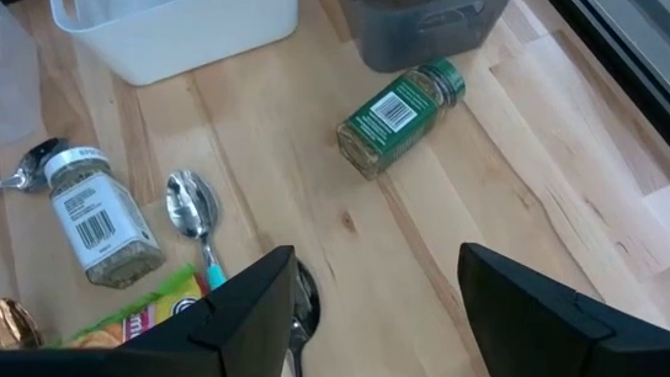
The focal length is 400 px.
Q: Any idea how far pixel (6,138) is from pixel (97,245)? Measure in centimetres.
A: 17 centimetres
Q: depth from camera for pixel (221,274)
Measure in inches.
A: 12 inches
